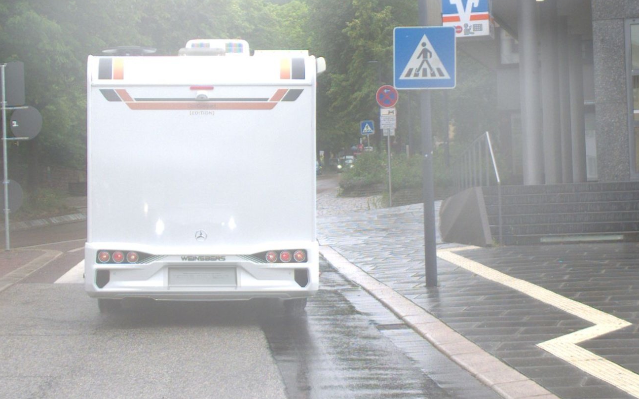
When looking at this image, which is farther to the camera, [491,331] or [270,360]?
[491,331]

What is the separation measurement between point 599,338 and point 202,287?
3804mm

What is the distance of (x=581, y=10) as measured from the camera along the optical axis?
46.5 m

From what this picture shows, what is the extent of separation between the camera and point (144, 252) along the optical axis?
51.7 feet

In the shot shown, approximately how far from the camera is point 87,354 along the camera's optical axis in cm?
1557

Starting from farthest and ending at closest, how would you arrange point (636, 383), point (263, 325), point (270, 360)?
point (263, 325), point (270, 360), point (636, 383)

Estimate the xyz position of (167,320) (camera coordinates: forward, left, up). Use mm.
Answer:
(15843, 1432, -1133)

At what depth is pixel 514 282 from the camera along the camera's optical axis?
2025 centimetres

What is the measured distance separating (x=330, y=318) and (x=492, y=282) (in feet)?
14.1

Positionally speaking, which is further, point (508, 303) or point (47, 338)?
point (508, 303)

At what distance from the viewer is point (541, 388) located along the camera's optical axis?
1143cm

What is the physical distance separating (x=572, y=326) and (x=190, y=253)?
11.8 ft

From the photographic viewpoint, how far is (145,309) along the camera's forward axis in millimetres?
15733

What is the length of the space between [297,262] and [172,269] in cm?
120

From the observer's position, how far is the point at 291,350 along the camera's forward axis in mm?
15962

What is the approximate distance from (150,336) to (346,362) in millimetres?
1858

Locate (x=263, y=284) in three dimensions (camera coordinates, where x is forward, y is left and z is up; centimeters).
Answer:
(1586, 53, -79)

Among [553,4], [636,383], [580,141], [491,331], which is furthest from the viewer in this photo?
[580,141]

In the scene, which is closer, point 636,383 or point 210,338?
point 636,383

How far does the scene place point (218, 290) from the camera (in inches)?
623

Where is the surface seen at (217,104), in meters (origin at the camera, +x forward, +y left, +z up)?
(15.85, 0.96, 0.89)

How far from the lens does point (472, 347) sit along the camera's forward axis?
14.1m

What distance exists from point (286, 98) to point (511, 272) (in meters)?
6.83
